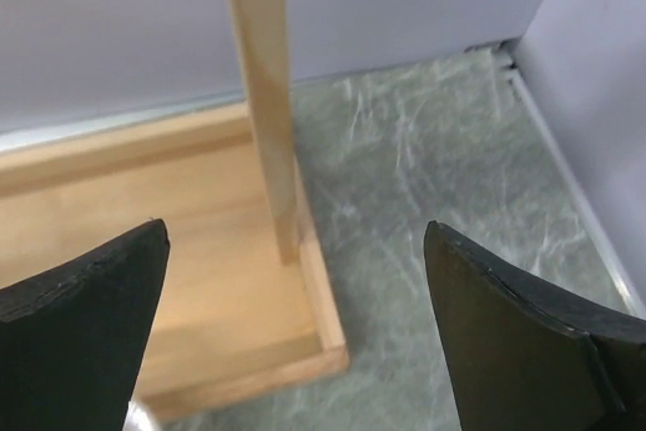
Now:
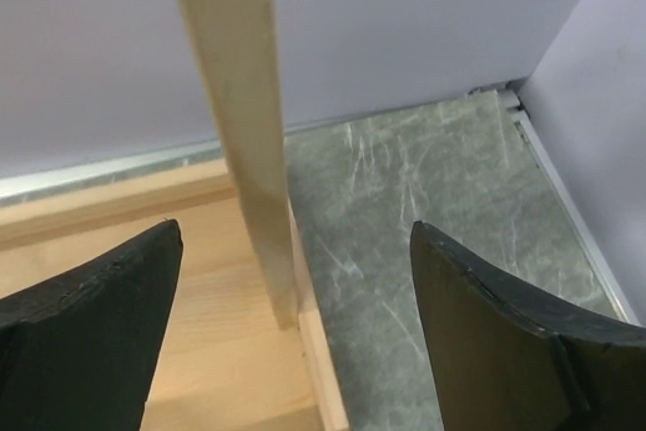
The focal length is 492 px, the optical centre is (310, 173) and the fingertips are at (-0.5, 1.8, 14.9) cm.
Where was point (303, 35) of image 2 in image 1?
out of view
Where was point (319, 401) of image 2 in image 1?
[319, 324]
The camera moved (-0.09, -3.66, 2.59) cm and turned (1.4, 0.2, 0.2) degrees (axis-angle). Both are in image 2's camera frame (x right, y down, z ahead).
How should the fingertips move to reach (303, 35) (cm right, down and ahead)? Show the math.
Same point in image 1: out of view, so can't triangulate
Estimated depth ≈ 38.7 cm
Right of the camera = (x - centre x) * depth / focal length = (303 - 310) * 38.7 / 492 = -0.6 cm
Down from the camera = (y - centre y) * depth / focal length = (35 - 173) * 38.7 / 492 = -10.9 cm
Offset = (right, down, depth) - fingertips = (-0.6, -10.9, 38.7) - (-0.5, 1.8, 14.9) = (-0.1, -12.7, 23.8) cm
Between the fingers? no
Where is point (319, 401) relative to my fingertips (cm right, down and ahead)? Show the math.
Same point in image 1: (319, 324)
Lens distortion: small
Corrected for the turn = (319, 324) rotated by (-1.4, -0.2, -0.2) degrees = (318, 337)
Parallax in y = 337 - 401 = -64 px
Pixels from centre = 337 - 173 = 164 px
Depth = (focal length * move down - pixels from centre * move ahead) / parallax = (492 * (-3.66) - 164 * 2.59) / (-64) = (-1800.72 - 424.76) / (-64) = -2225.48 / (-64) = 34.8 cm
Right of the camera = (x - centre x) * depth / focal length = (319 - 310) * 34.8 / 492 = 0.6 cm
Down from the camera = (y - centre y) * depth / focal length = (401 - 173) * 34.8 / 492 = 16.1 cm
Offset = (right, down, depth) - fingertips = (0.6, 16.1, 34.8) - (-0.5, 1.8, 14.9) = (1.1, 14.3, 19.9) cm
Between the fingers? no
